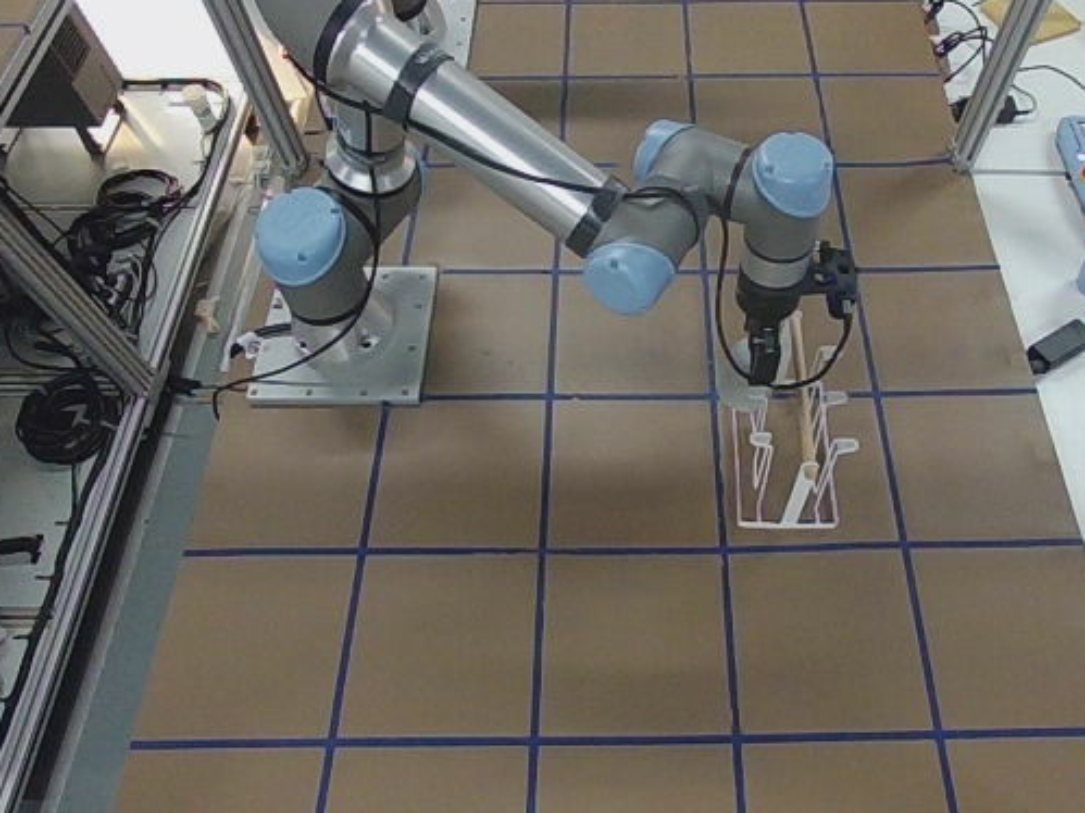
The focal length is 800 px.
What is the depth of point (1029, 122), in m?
1.580
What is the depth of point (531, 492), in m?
1.110
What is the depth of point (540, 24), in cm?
162.4
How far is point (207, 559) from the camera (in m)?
1.058
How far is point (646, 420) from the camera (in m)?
1.164
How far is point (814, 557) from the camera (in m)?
1.057
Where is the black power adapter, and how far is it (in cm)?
(1053, 348), 128.6 cm
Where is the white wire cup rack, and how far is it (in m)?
(783, 455), 1.131 m
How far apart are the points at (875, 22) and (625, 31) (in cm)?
50.8
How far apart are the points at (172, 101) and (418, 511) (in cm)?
211.5
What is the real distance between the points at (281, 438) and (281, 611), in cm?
26.0
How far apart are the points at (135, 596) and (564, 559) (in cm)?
135.2
